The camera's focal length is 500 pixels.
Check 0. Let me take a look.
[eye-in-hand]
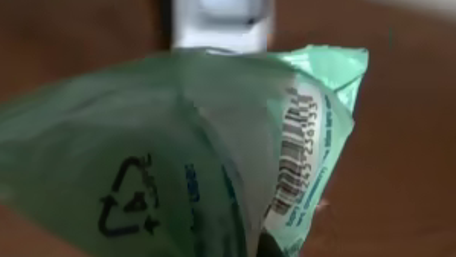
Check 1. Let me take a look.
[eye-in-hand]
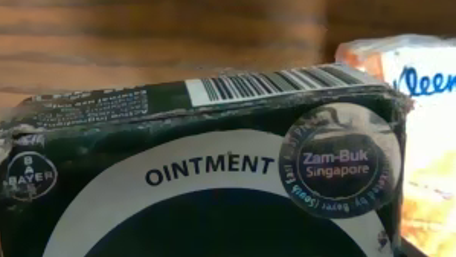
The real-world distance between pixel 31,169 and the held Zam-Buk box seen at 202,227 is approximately 25 mm.
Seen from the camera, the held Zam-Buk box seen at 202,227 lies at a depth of 70 mm.
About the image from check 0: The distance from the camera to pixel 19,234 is 360 mm.
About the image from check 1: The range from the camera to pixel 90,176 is 67 mm.
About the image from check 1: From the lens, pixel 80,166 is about 67 mm away.
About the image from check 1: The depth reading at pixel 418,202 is 144 mm.
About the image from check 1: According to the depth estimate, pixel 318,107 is 69 mm from the camera.
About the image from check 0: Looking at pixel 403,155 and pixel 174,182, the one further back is pixel 403,155.
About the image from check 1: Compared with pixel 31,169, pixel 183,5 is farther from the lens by 89 mm.
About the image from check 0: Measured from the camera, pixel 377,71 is 583 mm away.
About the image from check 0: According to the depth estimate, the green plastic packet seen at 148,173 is 75 mm from the camera.
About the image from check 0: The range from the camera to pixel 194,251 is 71 mm.
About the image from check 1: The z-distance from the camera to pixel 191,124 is 68 mm.
